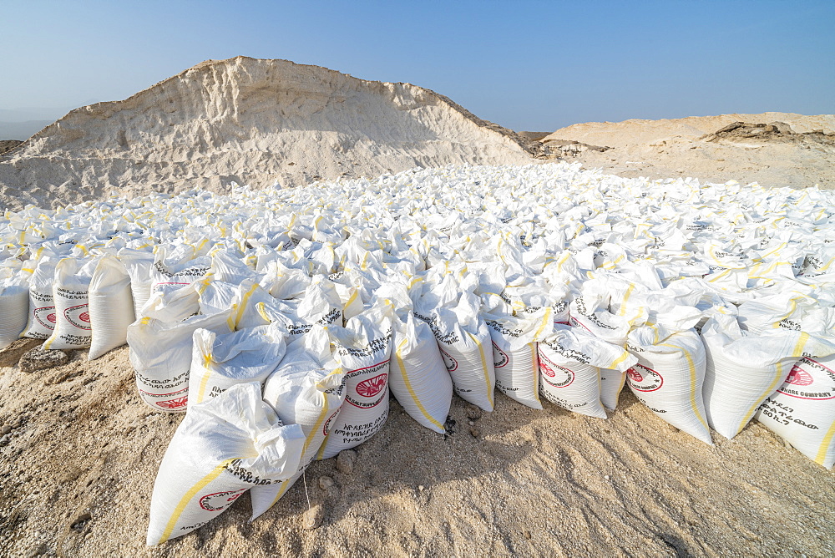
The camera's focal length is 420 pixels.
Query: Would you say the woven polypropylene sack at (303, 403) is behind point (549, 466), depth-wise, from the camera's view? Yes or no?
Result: no
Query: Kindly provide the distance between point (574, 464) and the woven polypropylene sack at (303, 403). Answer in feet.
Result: roughly 3.7 feet
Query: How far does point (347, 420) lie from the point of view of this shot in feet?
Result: roughly 5.5 feet
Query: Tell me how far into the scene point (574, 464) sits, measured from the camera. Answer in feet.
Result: roughly 5.6 feet
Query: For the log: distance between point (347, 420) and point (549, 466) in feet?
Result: roughly 2.7 feet
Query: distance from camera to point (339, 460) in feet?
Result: roughly 5.4 feet
